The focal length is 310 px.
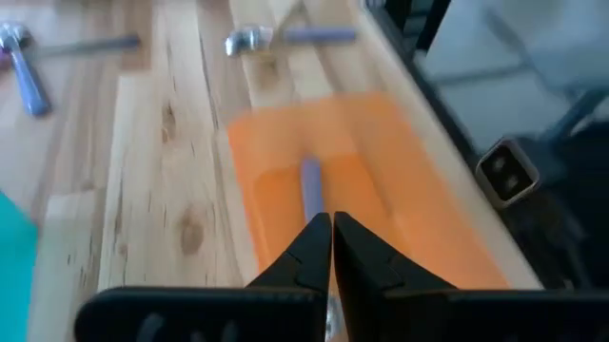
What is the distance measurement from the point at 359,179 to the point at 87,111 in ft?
0.883

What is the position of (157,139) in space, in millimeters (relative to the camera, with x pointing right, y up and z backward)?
(-138, 32, -284)

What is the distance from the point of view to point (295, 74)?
1.114 feet

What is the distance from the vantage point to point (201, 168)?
0.881ft

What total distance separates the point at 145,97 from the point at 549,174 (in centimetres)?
36.1

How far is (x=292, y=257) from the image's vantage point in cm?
7.0

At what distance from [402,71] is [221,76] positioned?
0.204 m

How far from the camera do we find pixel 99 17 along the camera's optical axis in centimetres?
38.0

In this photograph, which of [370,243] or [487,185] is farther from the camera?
[487,185]

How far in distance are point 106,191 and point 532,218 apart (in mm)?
348

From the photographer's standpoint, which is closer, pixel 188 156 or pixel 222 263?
pixel 222 263

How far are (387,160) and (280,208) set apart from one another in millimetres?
109

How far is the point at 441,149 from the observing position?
0.294 meters

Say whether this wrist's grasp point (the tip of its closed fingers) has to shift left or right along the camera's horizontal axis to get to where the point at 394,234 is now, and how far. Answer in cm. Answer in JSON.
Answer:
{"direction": "right", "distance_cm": 5.9}

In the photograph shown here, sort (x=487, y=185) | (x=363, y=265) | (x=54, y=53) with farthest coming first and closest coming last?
(x=54, y=53) → (x=487, y=185) → (x=363, y=265)

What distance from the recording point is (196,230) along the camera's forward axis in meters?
0.238

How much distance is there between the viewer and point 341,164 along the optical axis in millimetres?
277

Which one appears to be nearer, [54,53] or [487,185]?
[487,185]

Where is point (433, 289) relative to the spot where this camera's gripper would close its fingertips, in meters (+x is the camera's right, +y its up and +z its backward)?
(0.014, -0.003, 0.052)

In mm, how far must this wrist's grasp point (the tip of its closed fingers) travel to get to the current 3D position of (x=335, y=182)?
158

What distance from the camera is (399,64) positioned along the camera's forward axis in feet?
1.176

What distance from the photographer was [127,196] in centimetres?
25.1

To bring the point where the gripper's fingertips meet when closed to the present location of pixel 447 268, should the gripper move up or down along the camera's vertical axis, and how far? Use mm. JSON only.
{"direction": "down", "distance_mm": 52}

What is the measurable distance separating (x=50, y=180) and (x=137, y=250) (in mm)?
106

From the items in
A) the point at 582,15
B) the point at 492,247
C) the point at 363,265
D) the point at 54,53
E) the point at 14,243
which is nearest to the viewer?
the point at 363,265

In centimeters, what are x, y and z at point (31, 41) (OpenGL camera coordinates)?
(-31.4, 15.1, -34.9)

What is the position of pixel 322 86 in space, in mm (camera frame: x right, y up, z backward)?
(17, 93, -331)
